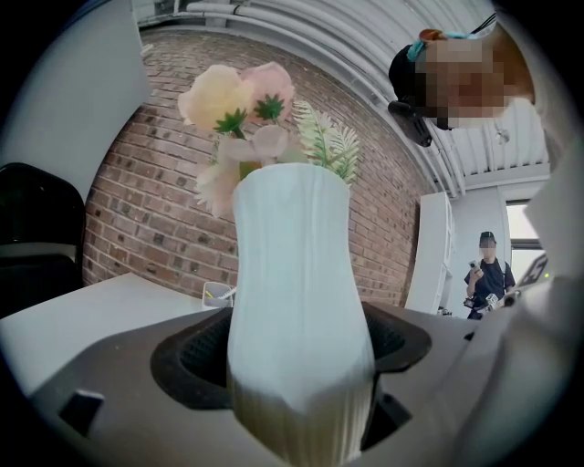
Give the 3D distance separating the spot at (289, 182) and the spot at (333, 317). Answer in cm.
Roughly 6.8 cm.
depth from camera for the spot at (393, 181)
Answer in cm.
Roughly 94.6 cm.
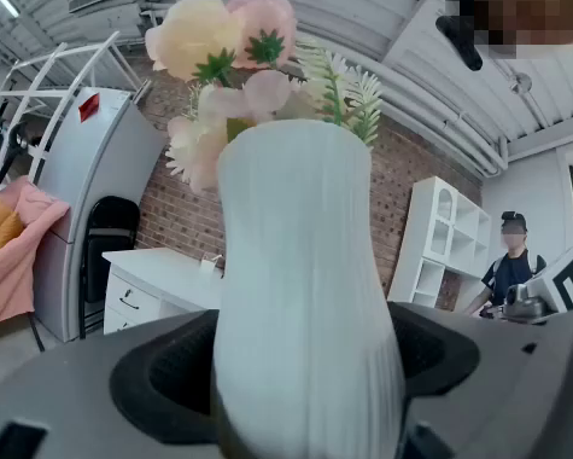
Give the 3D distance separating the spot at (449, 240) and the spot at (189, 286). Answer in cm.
Roughly 175.7 cm.
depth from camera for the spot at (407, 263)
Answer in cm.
Roughly 123.5 cm.
